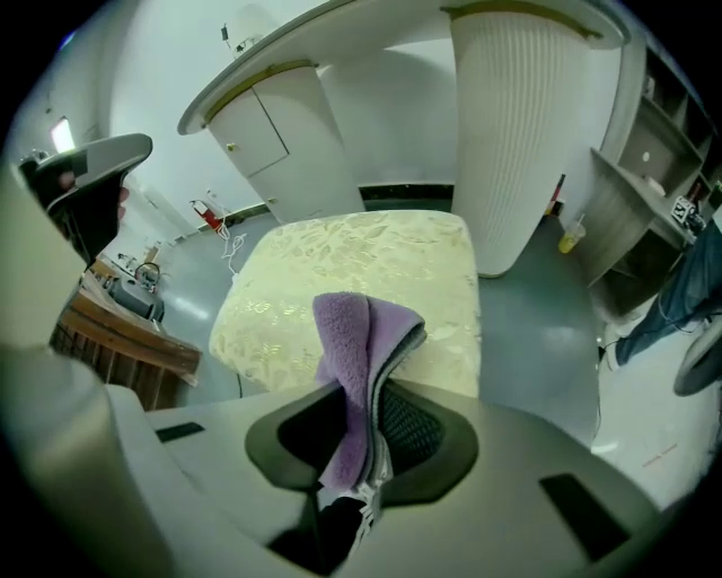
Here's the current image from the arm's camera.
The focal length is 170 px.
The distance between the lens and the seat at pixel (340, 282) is 16 centimeters.
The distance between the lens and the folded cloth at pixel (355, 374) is 9 centimeters.
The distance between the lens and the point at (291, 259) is 21 centimeters.
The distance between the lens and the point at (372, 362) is 9 centimeters.
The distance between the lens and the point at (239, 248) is 116 centimeters.
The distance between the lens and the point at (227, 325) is 18 centimeters.
